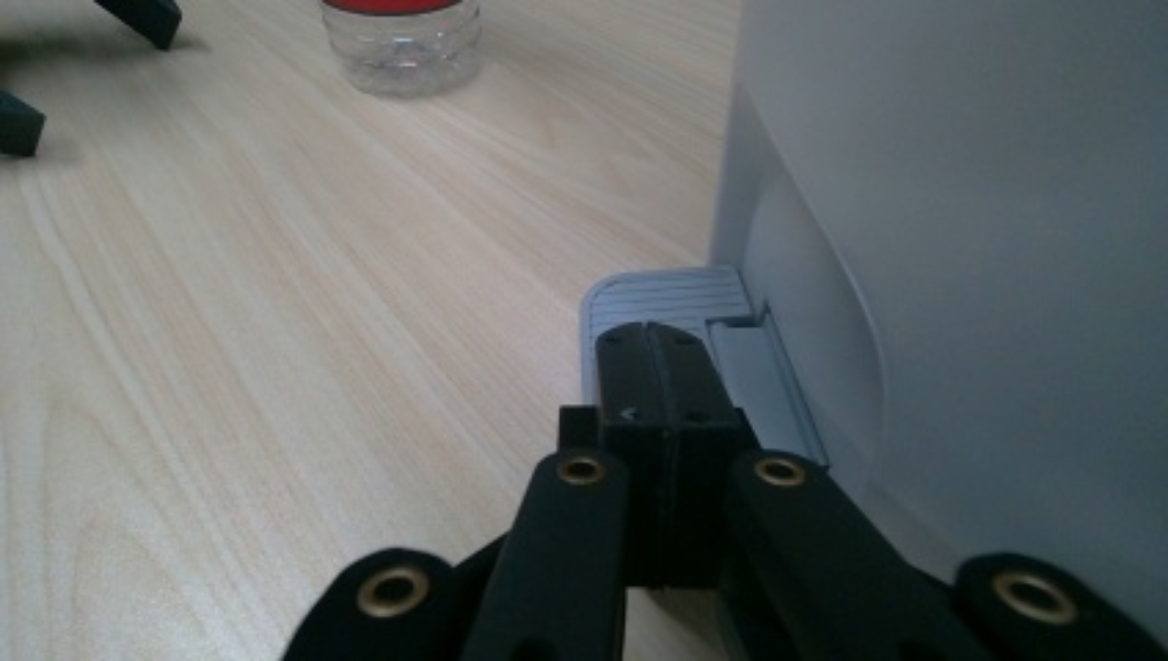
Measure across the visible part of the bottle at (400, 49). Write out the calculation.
Real span ≈ 5.6 cm
Endpoints: (334, 49), (472, 49)
Apparent span = 472 - 334 = 138 px
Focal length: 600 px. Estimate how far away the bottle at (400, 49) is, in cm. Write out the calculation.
Distance from the camera = focal length × real span / apparent span = 600 × 5.6 / 138 = 24.3 cm
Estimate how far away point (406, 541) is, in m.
0.12
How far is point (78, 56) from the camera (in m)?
0.28
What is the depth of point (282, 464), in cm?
13.6
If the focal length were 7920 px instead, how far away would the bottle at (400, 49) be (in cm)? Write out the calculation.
Distance from the camera = focal length × real span / apparent span = 7920 × 5.6 / 138 = 321.4 cm
